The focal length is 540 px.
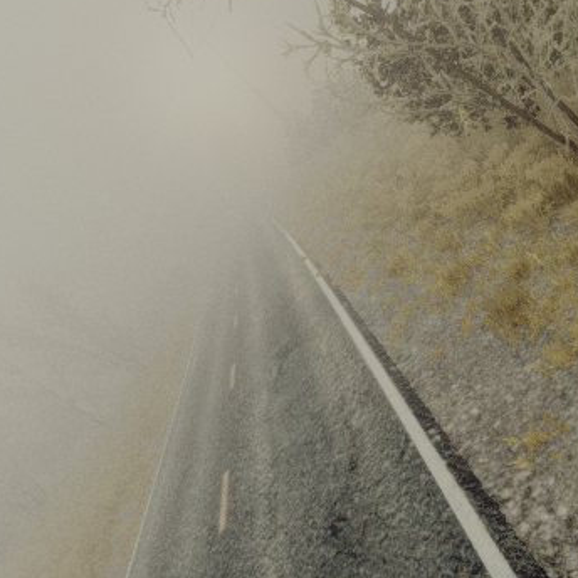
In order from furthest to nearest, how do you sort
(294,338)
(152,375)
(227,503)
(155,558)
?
(152,375) > (294,338) > (155,558) > (227,503)

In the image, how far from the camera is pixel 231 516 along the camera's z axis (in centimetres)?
858

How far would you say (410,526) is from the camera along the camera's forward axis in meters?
5.12

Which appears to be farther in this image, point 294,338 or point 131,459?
point 131,459

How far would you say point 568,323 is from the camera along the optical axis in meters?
5.59

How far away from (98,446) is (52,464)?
1528cm

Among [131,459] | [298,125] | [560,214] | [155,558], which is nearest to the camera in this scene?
[560,214]

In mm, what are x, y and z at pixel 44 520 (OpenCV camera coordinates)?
(-13514, 12860, 29247)

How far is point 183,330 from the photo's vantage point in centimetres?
3374

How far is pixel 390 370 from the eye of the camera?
7.90m

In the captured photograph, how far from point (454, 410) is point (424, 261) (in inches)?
173

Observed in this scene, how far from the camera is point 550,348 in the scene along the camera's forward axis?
5.43 meters

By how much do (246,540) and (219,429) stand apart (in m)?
5.10

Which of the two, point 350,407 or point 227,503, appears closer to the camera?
point 350,407

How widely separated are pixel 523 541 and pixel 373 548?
165 centimetres

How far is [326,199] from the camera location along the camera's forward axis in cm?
2205

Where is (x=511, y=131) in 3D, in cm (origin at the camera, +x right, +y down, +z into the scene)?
(406, -282, 991)

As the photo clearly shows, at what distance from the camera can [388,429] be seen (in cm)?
670

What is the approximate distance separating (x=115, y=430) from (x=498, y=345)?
26.7 metres

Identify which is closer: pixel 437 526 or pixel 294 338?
pixel 437 526

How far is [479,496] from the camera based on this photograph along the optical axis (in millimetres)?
4809

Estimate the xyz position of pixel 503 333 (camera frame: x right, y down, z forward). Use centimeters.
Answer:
(253, 54, 625)
